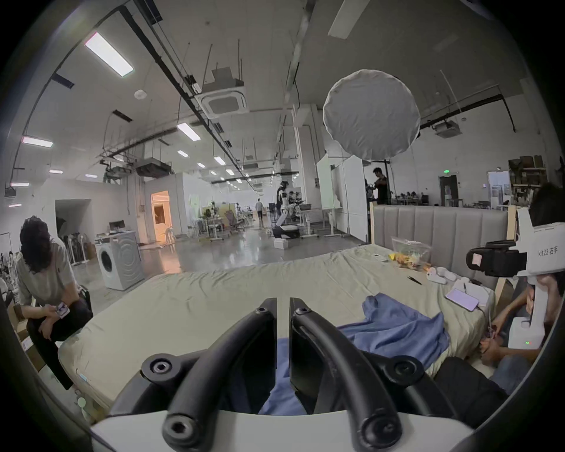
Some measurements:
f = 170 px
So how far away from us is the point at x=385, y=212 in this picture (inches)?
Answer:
46.1 inches
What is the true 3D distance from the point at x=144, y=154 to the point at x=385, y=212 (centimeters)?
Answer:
866.0 centimeters
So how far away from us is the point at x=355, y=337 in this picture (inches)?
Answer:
16.8 inches
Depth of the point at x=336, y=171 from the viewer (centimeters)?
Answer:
412.6 centimeters
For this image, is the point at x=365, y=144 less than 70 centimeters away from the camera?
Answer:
No
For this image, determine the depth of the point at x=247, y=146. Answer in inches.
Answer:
312.5 inches
